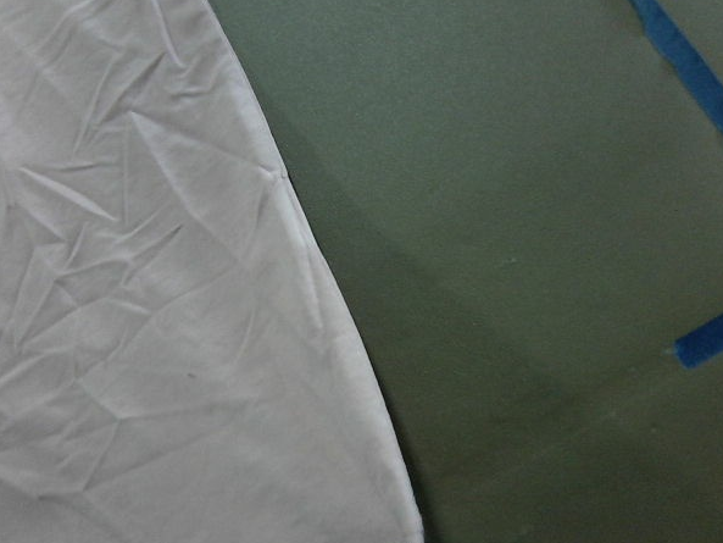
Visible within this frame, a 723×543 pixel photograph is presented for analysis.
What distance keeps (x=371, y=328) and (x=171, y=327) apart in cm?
7.9

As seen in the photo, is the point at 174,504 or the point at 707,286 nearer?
the point at 707,286

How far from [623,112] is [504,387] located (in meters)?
0.106

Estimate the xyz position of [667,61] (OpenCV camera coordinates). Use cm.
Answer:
(10.8, -7.4, 19.8)

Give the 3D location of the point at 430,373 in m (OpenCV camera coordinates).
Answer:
(0.025, 0.037, 0.200)

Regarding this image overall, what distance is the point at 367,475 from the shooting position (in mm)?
195

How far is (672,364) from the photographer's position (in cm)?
18.6

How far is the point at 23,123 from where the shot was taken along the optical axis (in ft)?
0.806

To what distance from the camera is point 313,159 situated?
0.720 feet

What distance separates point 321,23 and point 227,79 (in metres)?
0.044

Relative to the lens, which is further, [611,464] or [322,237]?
[322,237]

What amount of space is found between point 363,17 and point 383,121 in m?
0.044

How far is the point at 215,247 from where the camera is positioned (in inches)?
8.69

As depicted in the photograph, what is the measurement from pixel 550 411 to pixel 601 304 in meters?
0.041

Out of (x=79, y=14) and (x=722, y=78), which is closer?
(x=722, y=78)

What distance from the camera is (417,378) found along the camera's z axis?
0.660 feet

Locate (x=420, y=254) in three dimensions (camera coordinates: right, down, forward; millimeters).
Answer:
(21, -6, 207)

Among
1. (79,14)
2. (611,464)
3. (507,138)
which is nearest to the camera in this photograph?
(611,464)

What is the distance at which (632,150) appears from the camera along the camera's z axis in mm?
197

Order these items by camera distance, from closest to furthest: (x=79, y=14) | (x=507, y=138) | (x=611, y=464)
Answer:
(x=611, y=464), (x=507, y=138), (x=79, y=14)

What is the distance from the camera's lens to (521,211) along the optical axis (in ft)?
0.662

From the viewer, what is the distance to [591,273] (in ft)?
0.637

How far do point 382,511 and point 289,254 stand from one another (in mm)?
97
